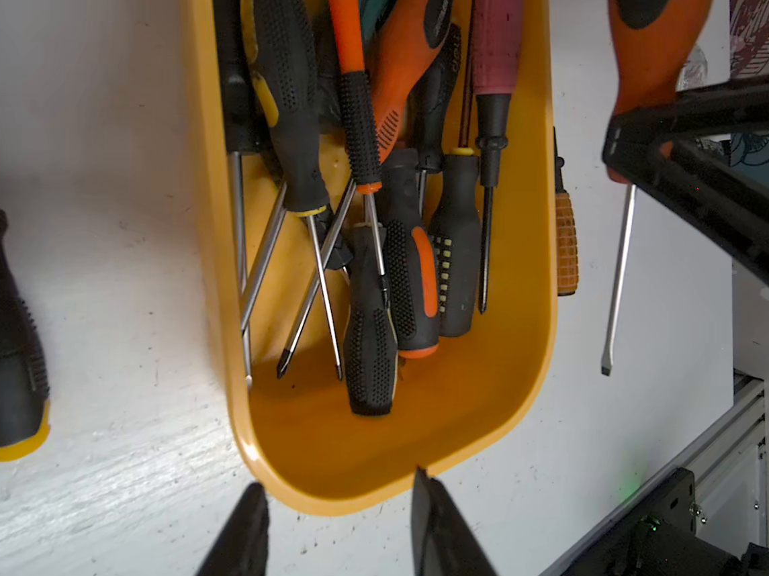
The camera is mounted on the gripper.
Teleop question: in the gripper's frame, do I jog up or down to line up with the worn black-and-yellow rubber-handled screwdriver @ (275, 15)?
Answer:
It's up in the gripper's frame.
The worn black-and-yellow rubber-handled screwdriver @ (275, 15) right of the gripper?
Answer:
nope
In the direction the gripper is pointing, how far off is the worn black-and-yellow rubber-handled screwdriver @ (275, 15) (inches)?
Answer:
Close to 4 inches.
